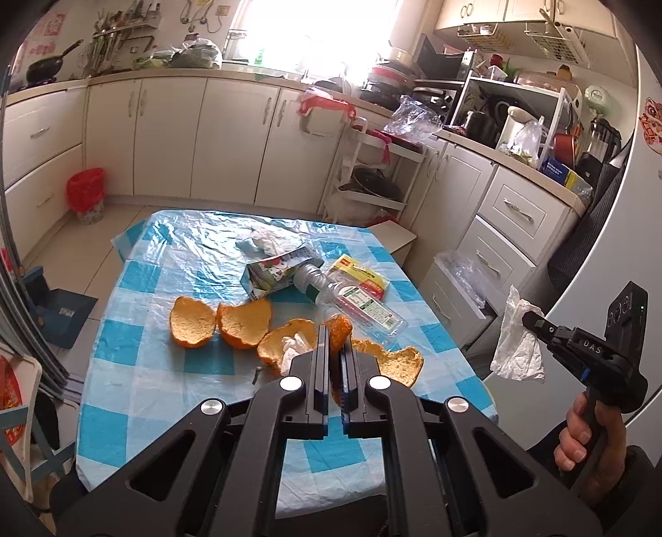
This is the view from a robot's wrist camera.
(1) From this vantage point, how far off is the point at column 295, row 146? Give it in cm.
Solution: around 117.5 centimetres
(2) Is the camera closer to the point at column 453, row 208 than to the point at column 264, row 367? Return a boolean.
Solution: false
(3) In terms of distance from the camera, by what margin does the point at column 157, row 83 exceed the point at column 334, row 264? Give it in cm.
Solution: around 33.9 centimetres
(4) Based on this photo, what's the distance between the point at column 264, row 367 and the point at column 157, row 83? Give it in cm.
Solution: around 135.0 centimetres
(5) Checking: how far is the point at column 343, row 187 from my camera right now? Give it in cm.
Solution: around 108.3 centimetres
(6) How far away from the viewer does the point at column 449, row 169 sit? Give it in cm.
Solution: around 96.7 centimetres
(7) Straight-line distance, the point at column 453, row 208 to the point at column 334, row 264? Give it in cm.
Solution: around 77.9 centimetres
